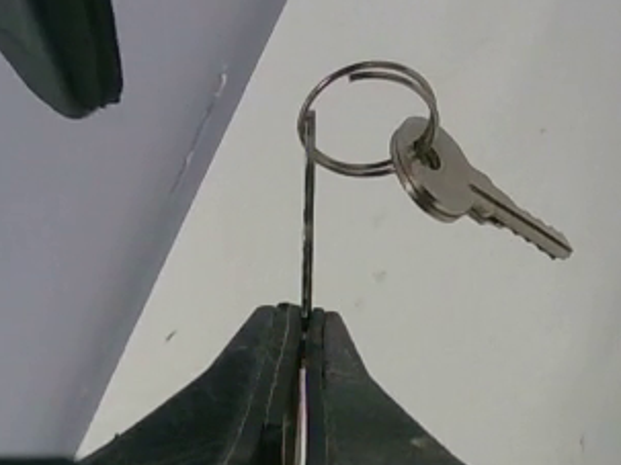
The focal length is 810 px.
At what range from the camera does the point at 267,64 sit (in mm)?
557

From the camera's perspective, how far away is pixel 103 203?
597 mm

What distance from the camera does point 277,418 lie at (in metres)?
0.096

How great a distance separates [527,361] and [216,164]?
350mm

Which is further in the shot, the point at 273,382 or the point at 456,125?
the point at 456,125

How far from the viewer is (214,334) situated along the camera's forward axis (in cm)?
46.1

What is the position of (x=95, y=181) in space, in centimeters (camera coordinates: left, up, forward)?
(15.7, 3.7, 59.0)

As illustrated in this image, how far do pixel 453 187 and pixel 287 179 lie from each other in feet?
1.090

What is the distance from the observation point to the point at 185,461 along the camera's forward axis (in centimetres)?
7.8

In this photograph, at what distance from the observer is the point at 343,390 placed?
0.100 m

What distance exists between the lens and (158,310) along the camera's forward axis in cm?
55.0

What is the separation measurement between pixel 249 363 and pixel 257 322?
0.022 meters

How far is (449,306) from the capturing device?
0.975ft

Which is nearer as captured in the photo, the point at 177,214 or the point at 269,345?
the point at 269,345

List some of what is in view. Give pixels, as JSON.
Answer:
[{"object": "thin silver key", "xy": [306, 228]}]

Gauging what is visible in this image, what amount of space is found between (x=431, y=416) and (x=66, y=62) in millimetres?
212

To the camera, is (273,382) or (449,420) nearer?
(273,382)

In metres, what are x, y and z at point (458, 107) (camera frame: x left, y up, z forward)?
(-0.063, 0.053, 0.342)
